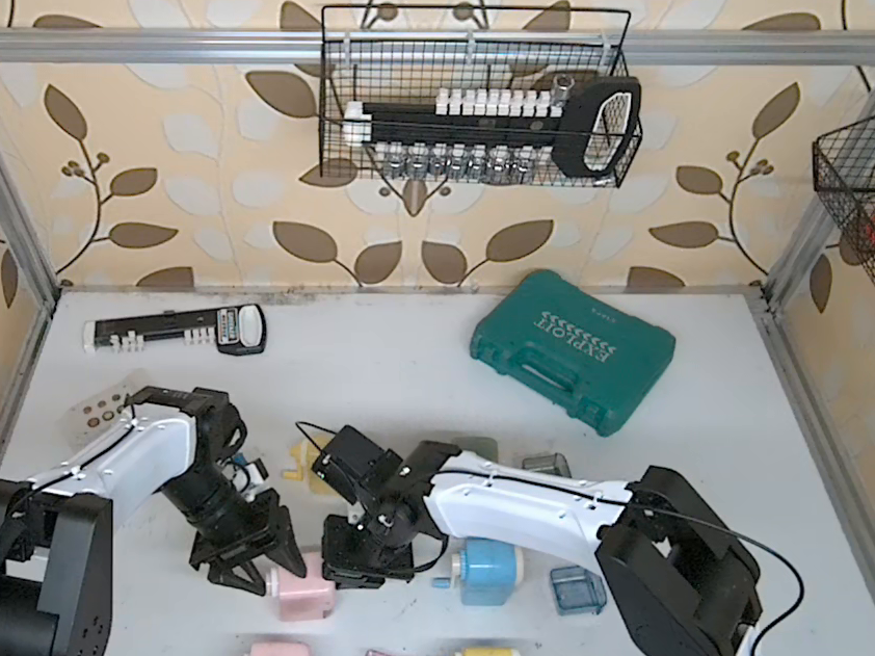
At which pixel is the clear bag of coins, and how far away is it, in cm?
(86, 418), 103.7 cm
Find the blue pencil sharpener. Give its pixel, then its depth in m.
(491, 571), 0.848 m
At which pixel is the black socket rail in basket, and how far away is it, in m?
(588, 127), 0.855 m
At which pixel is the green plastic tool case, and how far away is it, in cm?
(599, 359), 107.2 cm
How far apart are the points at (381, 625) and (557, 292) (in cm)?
57.7
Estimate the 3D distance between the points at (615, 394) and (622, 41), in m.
0.45
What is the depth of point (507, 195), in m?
1.13
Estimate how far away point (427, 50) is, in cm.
92.2
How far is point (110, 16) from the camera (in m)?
0.92
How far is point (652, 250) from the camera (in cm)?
120.5
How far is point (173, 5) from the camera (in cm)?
90.8
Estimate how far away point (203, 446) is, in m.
0.70
